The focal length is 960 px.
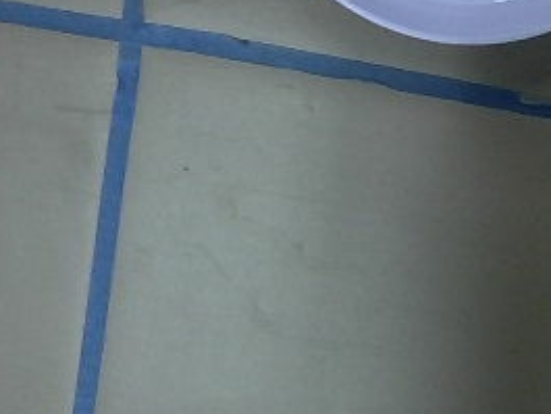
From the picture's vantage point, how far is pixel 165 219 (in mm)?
464

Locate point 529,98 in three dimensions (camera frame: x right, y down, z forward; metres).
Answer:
(0.116, -0.050, 0.432)

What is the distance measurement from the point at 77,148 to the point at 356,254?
13.8cm

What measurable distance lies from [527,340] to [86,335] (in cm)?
21.1

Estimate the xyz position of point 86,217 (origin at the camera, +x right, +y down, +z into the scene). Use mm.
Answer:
(-87, 5, 468)

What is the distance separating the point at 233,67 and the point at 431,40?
91 mm

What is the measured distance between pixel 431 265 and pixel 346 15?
0.123m

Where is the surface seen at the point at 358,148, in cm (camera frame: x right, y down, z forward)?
(3.8, -2.7, 44.6)

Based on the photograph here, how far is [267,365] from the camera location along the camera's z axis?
0.473 metres

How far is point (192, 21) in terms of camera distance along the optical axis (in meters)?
0.443

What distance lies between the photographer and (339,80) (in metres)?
0.441

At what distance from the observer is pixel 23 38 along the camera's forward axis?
45.3cm

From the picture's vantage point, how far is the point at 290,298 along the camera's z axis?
0.465 meters

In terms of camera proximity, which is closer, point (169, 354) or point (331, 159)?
point (331, 159)

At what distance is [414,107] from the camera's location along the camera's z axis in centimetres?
43.9

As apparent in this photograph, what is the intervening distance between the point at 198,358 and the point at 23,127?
0.135 m

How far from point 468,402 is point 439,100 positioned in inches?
5.85

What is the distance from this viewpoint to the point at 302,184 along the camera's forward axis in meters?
0.453

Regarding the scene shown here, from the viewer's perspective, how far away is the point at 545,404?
1.515 feet
